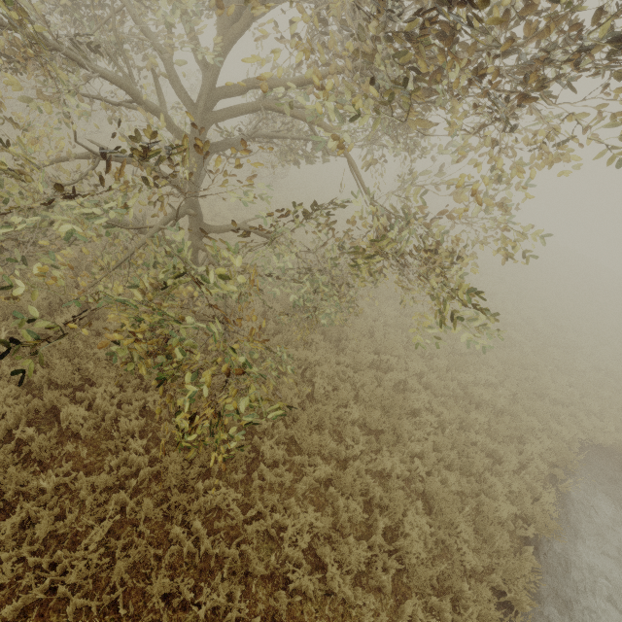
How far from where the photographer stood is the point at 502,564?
20.7ft

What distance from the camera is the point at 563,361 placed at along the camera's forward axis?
14.2 meters

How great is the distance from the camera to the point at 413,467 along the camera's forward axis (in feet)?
24.1

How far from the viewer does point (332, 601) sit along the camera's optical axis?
514cm

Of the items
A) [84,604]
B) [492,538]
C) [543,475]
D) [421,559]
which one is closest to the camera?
[84,604]

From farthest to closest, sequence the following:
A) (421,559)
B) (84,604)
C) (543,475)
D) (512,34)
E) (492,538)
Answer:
(543,475) > (492,538) > (421,559) > (84,604) > (512,34)

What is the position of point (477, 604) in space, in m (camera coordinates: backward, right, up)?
(-5.23, 2.80, -4.93)

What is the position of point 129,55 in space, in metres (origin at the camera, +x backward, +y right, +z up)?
(-6.59, -3.84, 5.41)

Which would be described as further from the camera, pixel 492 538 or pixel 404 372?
pixel 404 372

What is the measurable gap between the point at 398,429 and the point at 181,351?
20.3 ft

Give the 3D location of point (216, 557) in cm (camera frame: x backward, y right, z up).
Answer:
(-507, -155, -402)

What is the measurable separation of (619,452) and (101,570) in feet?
50.0

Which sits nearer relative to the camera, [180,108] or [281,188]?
[180,108]

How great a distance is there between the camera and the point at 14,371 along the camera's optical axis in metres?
2.98

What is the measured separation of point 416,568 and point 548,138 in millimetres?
6818

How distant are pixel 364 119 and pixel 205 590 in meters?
6.46

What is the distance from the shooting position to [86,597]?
14.1 ft

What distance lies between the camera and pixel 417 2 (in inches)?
140

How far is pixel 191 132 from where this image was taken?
5992 mm

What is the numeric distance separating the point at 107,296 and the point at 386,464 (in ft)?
20.7

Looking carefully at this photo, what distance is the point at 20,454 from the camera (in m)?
5.26

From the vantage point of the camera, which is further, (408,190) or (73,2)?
(73,2)
